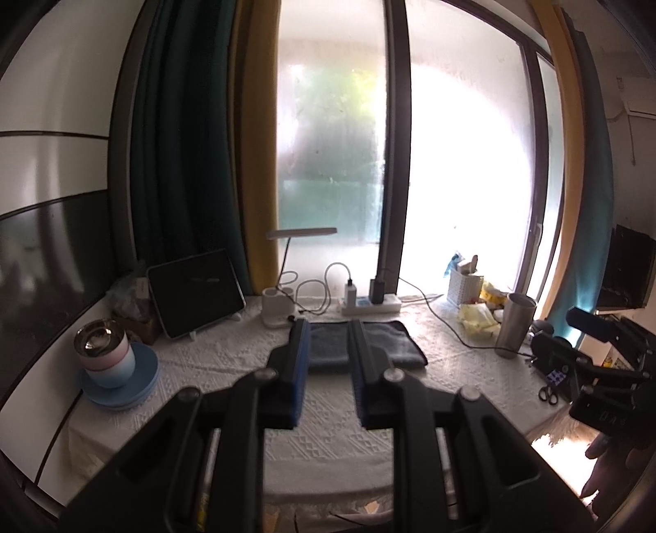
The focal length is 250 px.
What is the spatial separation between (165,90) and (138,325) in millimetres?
599

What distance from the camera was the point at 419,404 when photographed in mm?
63

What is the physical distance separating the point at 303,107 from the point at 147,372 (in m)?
0.840

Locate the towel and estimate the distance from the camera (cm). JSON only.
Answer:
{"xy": [389, 342], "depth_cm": 57.2}

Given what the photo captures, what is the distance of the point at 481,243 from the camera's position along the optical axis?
94.0 cm

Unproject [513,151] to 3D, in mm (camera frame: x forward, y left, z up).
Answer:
(805, -840, 518)

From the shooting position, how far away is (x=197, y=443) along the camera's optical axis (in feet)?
0.174

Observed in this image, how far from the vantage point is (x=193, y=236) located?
65.8 centimetres

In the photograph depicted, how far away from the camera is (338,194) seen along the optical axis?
820mm

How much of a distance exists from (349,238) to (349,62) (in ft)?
2.123

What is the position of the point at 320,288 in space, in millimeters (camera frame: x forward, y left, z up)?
(893, 21, -79)

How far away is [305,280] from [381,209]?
1.220ft

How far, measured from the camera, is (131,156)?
46.5cm

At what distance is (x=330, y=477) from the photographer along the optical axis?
0.261m

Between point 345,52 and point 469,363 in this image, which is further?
point 345,52

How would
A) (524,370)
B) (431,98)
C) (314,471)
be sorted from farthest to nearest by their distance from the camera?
(431,98)
(524,370)
(314,471)

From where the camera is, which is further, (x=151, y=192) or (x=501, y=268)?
(x=501, y=268)

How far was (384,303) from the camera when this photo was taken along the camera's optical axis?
0.726 meters
